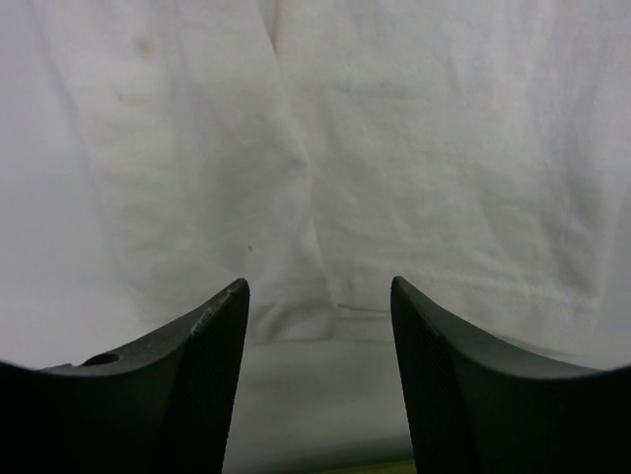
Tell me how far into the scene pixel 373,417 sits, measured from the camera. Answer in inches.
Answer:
approx. 8.4 in
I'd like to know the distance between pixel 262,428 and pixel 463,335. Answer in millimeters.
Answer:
approx. 181 mm
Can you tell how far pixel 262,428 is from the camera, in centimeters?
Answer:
approx. 23.1 cm
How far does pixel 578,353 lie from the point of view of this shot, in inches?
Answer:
approx. 7.0 in
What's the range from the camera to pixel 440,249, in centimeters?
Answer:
approx. 17.1 cm
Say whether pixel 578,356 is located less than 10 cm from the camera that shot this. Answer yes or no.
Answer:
no
